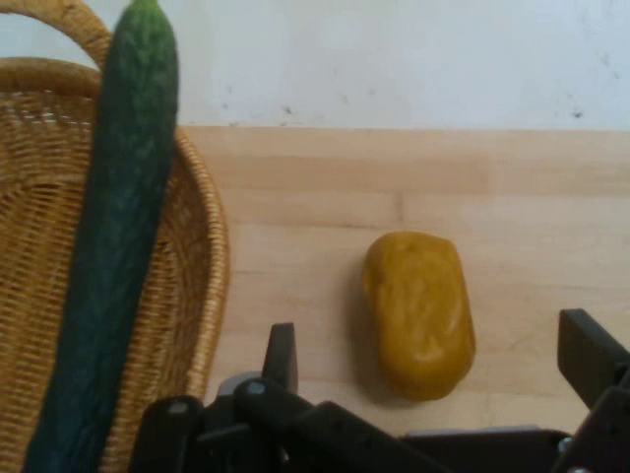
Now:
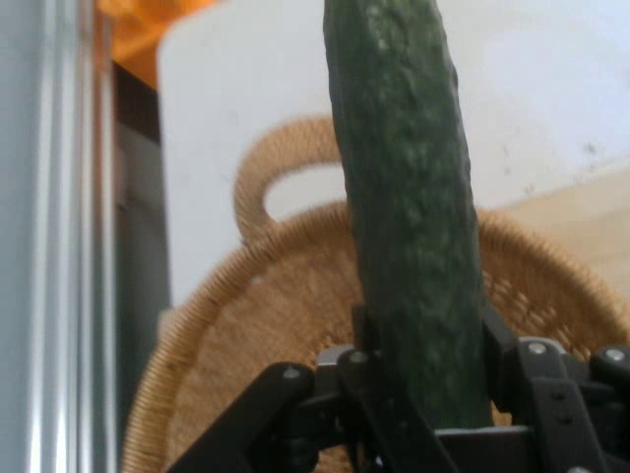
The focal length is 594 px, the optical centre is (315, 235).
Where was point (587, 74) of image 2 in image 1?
[309, 54]
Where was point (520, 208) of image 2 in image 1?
[217, 134]
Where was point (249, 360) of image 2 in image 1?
out of view
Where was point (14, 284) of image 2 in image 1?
out of view
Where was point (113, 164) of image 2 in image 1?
out of view
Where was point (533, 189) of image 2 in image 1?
[236, 125]
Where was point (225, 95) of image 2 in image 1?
out of view
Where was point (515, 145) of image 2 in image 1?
[238, 88]
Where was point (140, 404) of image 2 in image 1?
out of view
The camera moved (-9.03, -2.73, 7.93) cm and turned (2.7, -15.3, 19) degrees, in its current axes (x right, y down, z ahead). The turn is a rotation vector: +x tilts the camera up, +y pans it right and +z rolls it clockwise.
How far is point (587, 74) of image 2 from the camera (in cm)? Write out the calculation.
In image 1: (309, 54)
Lens distortion: small
Corrected for the turn = (309, 54) rotated by (-2.7, 15.3, -19) degrees = (411, 66)
Shift in x = 411 - 587 = -176 px
Pixels from centre = 411 - 315 = 96 px
Depth = (focal length * move right - pixels from centre * move ahead) / shift = (594 * (-9.03) - 96 * 7.93) / (-176) = (-5363.82 - 761.28) / (-176) = -6125.1 / (-176) = 34.8 cm
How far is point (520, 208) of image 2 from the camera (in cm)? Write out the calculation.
In image 1: (217, 134)
Lens distortion: small
Corrected for the turn = (217, 134) rotated by (-2.7, 15.3, -19) degrees = (352, 174)
Shift in x = 352 - 520 = -168 px
Pixels from centre = 352 - 315 = 37 px
Depth = (focal length * move right - pixels from centre * move ahead) / shift = (594 * (-9.03) - 37 * 7.93) / (-168) = (-5363.82 - 293.41) / (-168) = -5657.23 / (-168) = 33.7 cm
